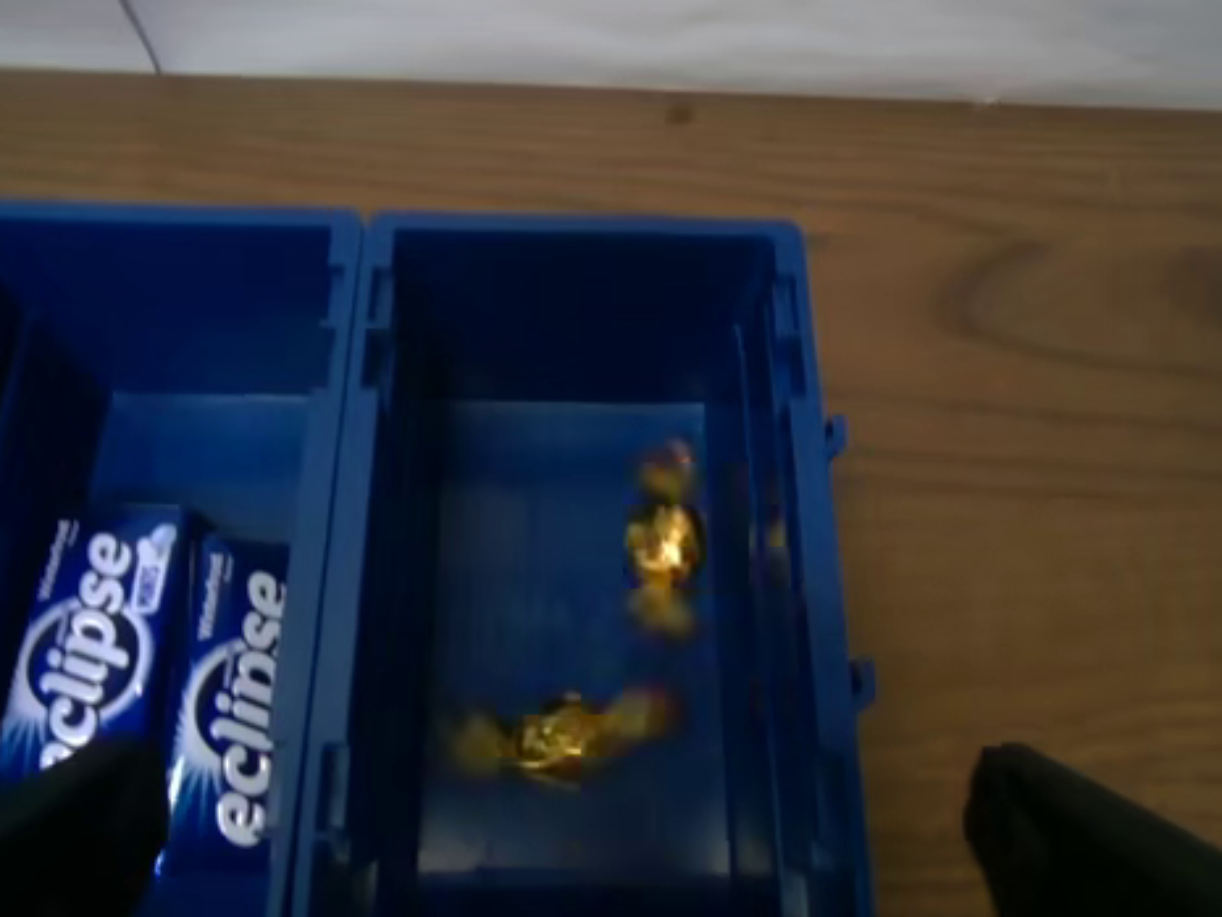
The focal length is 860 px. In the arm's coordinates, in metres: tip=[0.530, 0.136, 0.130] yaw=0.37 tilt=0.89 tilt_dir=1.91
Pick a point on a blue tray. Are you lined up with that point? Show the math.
Blue tray: at (363, 474)
Going straight down, the gripper lands at: (558, 794)
Error right in the image ≈ -0.042 m
Error up in the image ≈ 0.055 m
Image right, in the arm's axes = (cos(yaw), sin(yaw)) = (cos(0.37), sin(0.37)) = (0.932, 0.362)
Image up, in the arm's axes = (-sin(yaw), cos(yaw)) = (-0.362, 0.932)
Move = error right * image right + error up * image up = -0.042 * (0.932, 0.362) + 0.055 * (-0.362, 0.932) = (-0.059, 0.036) m
Goal = tip + move = (0.530, 0.136) + (-0.059, 0.036) = (0.471, 0.172) m
Distance to move = sqrt((-0.059)^2 + 0.036^2) = 0.069 m
Lined up (within 0.02 m)? 0.069 >= 0.02, so no
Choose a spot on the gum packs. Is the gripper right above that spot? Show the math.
Gum packs: at (135, 668)
Going straight down, the gripper lands at: (558, 794)
Error right in the image ≈ -0.102 m
Error up in the image ≈ 0.024 m
Image right, in the arm's axes = (cos(yaw), sin(yaw)) = (cos(0.37), sin(0.37)) = (0.932, 0.362)
Image up, in the arm's axes = (-sin(yaw), cos(yaw)) = (-0.362, 0.932)
Move = error right * image right + error up * image up = -0.102 * (0.932, 0.362) + 0.024 * (-0.362, 0.932) = (-0.104, -0.015) m
Goal = tip + move = (0.530, 0.136) + (-0.104, -0.015) = (0.426, 0.121) m
Distance to move = sqrt((-0.104)^2 + (-0.015)^2) = 0.105 m
Lined up (within 0.02 m)? 0.105 >= 0.02, so no
